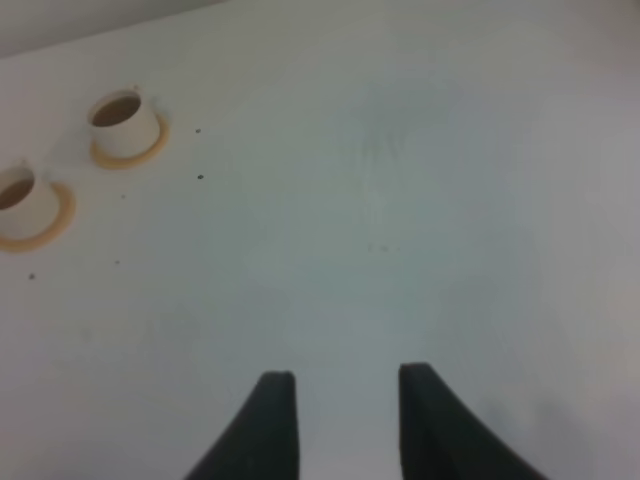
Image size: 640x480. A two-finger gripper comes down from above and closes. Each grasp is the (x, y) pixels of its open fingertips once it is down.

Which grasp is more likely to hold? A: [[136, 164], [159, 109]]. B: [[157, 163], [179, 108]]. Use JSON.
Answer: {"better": "A", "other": "slips"}

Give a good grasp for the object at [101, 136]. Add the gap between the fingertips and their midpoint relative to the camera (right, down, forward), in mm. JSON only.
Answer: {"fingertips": [[85, 154], [171, 119]], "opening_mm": 68, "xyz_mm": [-141, -80, 454]}

